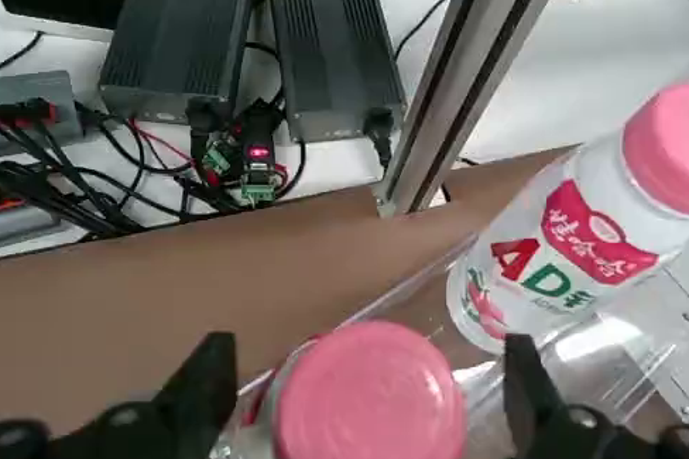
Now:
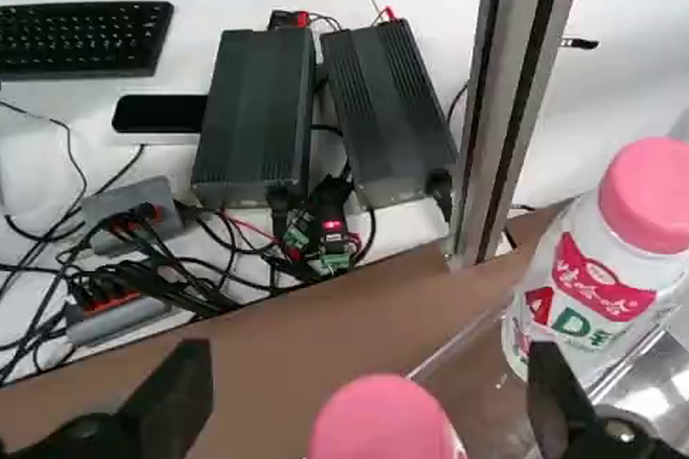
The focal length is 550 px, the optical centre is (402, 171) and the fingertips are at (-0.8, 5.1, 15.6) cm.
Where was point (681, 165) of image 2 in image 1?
out of view
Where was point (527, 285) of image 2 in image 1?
[495, 237]
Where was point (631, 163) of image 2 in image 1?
[674, 108]
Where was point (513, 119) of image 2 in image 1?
[489, 59]
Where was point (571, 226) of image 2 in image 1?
[575, 174]
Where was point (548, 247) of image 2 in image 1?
[535, 196]
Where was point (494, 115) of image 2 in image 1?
[470, 51]
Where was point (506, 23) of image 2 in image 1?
out of view
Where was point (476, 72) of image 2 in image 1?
[456, 5]
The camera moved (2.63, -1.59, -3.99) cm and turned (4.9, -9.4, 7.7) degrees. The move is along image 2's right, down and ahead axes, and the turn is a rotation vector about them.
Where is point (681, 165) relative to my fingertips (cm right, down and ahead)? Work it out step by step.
Same point in image 1: out of view, so can't triangulate
Depth ~ 19.5 cm
Right of the camera = (x - centre x) * depth / focal length = (681 - 402) * 19.5 / 550 = 9.9 cm
Down from the camera = (y - centre y) * depth / focal length = (165 - 171) * 19.5 / 550 = -0.2 cm
From the fingertips = (right, down, depth) - fingertips = (9.9, -0.2, 19.5) - (-0.8, 5.1, 15.6) = (10.7, -5.3, 3.9) cm
Between the fingers? no
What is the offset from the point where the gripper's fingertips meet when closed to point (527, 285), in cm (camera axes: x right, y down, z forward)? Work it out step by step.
Same point in image 1: (495, 237)
Lens distortion: small
With the camera's turn undone = (495, 237) rotated by (-4.9, 9.4, -7.7) degrees = (605, 269)
Disparity in x = 605 - 527 = 78 px
Pixels from centre = 605 - 402 = 203 px
Depth = (focal length * move right - pixels from centre * move ahead) / disparity = (550 * 2.63 - 203 * (-3.99)) / 78 = (1446.5 - (-809.97)) / 78 = 2256.47 / 78 = 28.9 cm
Right of the camera = (x - centre x) * depth / focal length = (527 - 402) * 28.9 / 550 = 6.6 cm
Down from the camera = (y - centre y) * depth / focal length = (285 - 171) * 28.9 / 550 = 6.0 cm
From the fingertips = (right, down, depth) - fingertips = (6.6, 6.0, 28.9) - (-0.8, 5.1, 15.6) = (7.4, 0.9, 13.3) cm
Between the fingers? no
